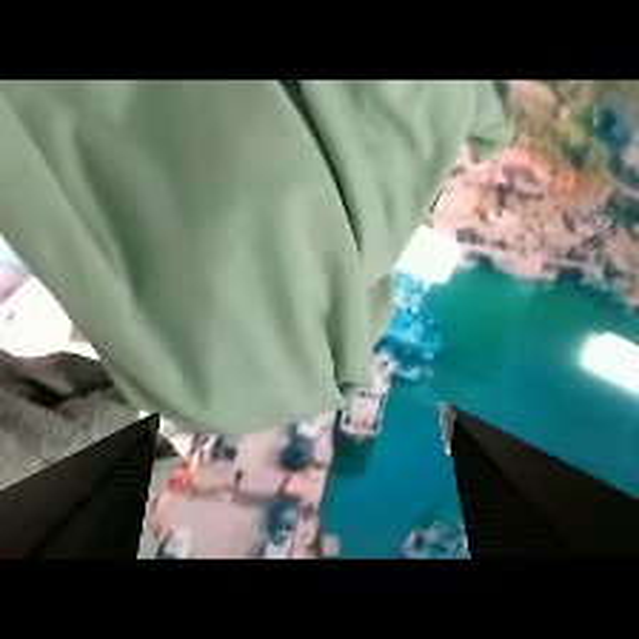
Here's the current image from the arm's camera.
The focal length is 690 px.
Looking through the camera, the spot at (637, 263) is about 44.4 centimeters away.
